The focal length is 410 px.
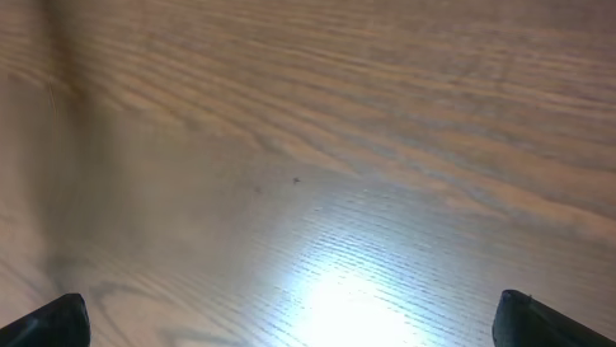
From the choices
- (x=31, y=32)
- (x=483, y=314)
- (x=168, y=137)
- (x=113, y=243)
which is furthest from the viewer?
(x=31, y=32)

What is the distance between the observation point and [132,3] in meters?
0.42

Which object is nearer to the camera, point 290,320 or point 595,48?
point 595,48

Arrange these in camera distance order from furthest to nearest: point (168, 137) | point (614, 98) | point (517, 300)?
point (168, 137) → point (614, 98) → point (517, 300)

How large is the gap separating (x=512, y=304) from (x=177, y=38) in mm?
385

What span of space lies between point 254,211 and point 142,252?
14.9cm

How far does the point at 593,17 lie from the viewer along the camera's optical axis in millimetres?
264

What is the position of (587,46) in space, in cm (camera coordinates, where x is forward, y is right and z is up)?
(26.6, 17.6, 8.0)

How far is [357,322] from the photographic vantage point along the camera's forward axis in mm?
338

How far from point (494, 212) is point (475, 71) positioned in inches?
3.90

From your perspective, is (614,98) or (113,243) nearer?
(614,98)

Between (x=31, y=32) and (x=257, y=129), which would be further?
(x=31, y=32)

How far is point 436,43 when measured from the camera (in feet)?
0.99

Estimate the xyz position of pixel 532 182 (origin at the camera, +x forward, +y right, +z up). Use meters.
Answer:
(0.282, 0.150, -0.006)

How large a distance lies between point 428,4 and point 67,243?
0.46m

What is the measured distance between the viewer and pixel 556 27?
27.2 cm

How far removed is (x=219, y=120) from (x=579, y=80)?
279 millimetres

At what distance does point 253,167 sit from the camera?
369mm

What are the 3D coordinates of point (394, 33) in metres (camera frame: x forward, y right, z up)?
(0.313, 0.065, 0.105)

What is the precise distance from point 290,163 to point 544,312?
281 mm

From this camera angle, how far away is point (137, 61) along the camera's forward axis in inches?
16.44

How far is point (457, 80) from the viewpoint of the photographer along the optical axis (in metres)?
0.30

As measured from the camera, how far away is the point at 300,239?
1.162ft
